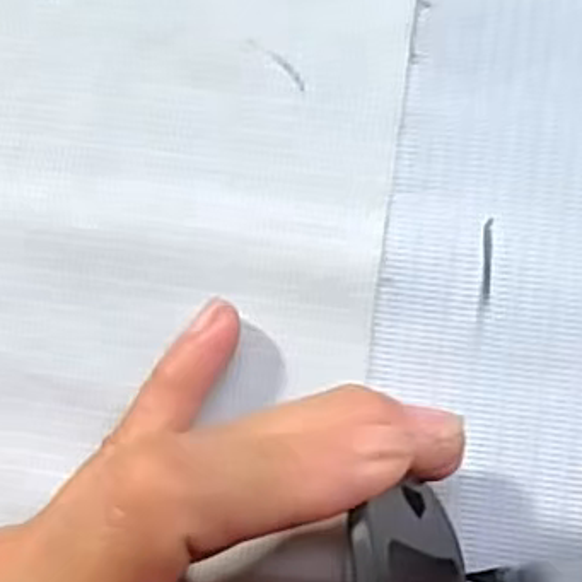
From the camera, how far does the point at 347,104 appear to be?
21.2cm

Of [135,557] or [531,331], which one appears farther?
[531,331]

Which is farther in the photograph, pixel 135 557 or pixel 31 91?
pixel 31 91

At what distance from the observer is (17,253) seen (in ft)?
0.679

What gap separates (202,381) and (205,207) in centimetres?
3.9

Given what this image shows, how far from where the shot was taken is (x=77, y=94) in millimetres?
211

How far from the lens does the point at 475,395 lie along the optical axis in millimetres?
204

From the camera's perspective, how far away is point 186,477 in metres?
0.134

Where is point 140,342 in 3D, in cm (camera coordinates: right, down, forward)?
(-3.2, 1.1, 20.5)

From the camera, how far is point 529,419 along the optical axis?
0.204 m

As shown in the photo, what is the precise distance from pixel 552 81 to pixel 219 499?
124 millimetres

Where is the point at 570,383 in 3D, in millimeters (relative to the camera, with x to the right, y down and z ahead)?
(56, 19, 204)

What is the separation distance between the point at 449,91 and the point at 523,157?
2.1cm

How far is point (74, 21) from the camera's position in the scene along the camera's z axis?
0.213 metres

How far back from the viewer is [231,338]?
197 millimetres

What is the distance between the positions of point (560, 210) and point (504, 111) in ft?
0.077

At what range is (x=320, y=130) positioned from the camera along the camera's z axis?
0.211 m

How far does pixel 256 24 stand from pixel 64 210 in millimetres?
57

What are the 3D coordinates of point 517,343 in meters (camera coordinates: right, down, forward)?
(0.046, 0.011, 0.205)

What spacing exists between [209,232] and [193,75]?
1.34 inches
